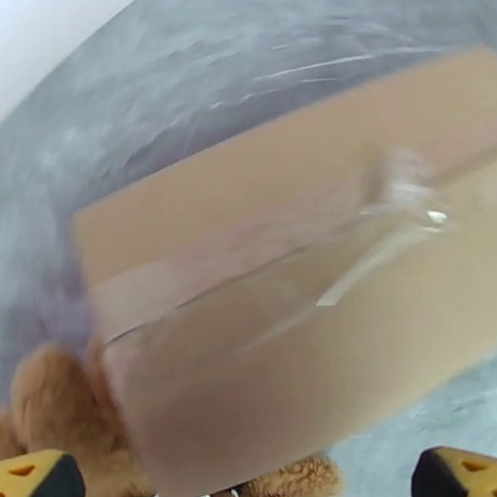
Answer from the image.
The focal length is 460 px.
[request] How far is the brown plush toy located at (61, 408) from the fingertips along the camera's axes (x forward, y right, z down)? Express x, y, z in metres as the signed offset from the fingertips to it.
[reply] (0.110, -0.096, 0.028)
